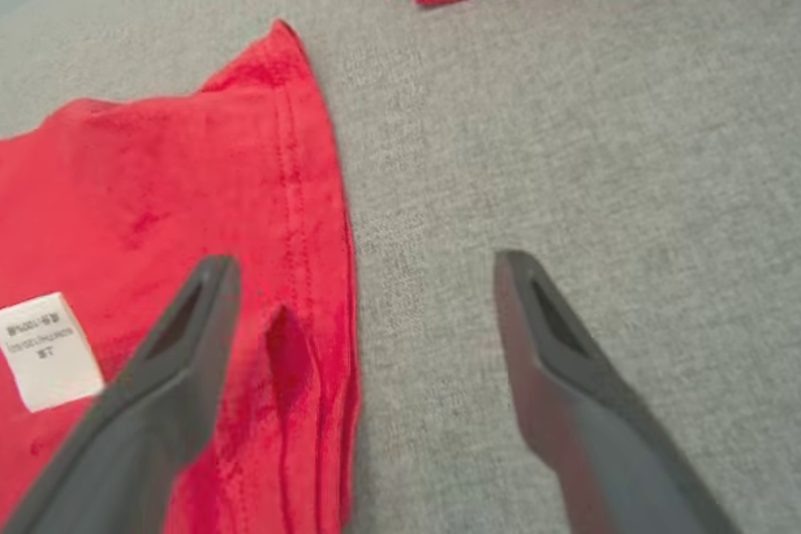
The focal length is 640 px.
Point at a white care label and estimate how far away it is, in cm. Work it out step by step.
Location: (37, 331)
Edges: (26, 301), (67, 400)
Apparent size = √((67 - 26)² + (400 - 301)²) = 107 px
Physical size ≈ 3.1 cm
Depth = focal length · physical size / apparent size = 640 · 3.1 / 107 = 18.5 cm
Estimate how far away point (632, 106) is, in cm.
16.9
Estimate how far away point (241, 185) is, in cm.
20.8
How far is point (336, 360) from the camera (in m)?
0.165
